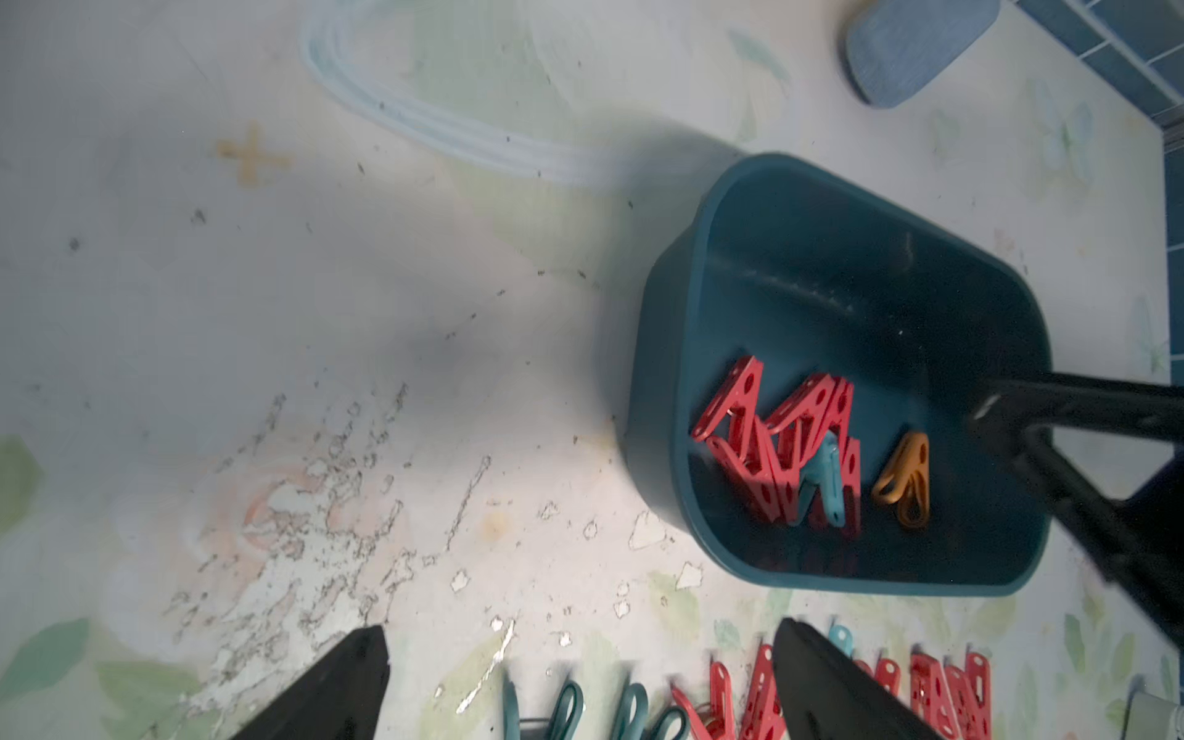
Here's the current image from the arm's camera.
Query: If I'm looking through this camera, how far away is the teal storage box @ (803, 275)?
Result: 24.8 centimeters
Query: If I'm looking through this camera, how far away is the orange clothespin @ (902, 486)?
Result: 25.5 centimeters
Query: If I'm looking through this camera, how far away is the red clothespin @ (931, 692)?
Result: 27.1 centimeters
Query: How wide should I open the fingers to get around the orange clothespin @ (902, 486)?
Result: 3.3 centimeters
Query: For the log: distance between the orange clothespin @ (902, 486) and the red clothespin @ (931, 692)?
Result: 13.4 centimeters
